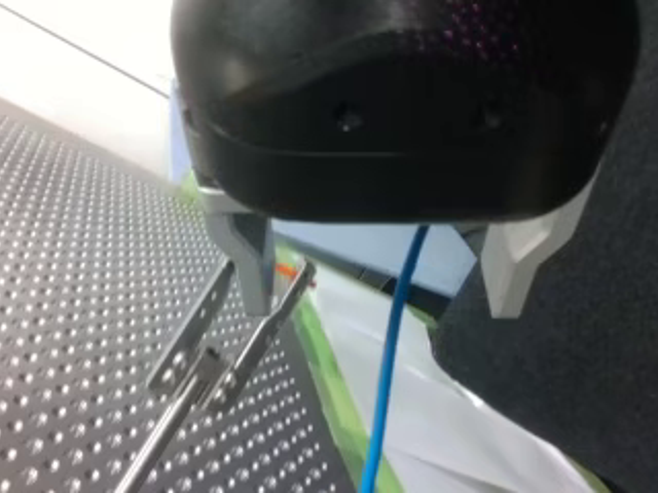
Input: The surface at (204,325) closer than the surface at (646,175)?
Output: Yes
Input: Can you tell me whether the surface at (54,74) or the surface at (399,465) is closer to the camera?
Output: surface at (399,465)
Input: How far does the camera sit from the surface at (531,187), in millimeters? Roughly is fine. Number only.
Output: 89
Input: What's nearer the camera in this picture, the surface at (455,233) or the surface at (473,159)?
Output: surface at (473,159)
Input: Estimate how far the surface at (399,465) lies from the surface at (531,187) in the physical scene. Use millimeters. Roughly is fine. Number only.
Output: 448
